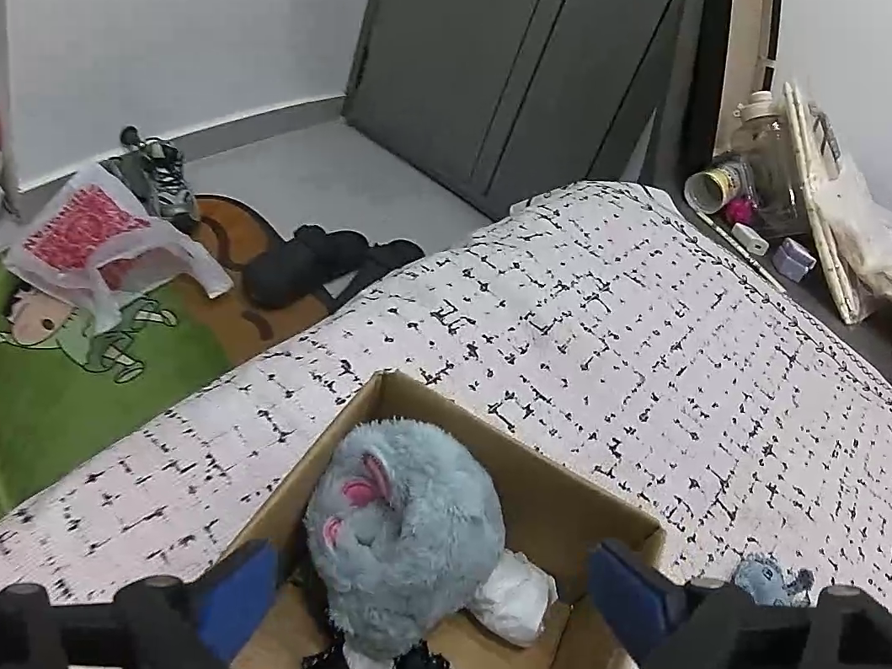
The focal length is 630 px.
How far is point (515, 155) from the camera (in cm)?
135.6
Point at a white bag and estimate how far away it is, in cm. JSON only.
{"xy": [93, 248], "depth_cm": 90.6}
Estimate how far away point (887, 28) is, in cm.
72.3
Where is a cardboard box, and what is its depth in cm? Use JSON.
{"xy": [557, 514], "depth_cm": 29.6}
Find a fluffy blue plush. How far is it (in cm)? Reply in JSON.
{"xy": [402, 514], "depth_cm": 25.9}
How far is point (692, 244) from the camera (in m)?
0.650
